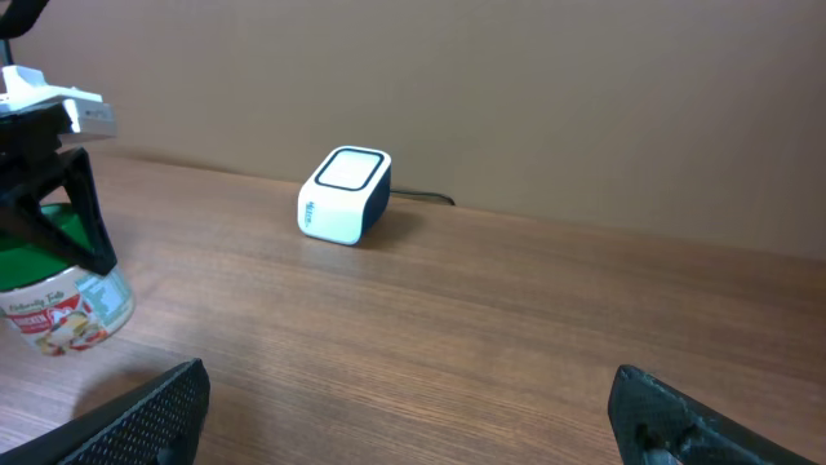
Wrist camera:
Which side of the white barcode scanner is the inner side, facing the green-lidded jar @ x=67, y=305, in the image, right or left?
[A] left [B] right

A

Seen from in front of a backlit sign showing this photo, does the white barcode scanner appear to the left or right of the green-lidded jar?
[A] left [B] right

B

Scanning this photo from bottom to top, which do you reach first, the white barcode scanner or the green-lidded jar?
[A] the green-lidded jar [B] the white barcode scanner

A

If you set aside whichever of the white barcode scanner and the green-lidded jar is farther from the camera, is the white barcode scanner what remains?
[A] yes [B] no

B

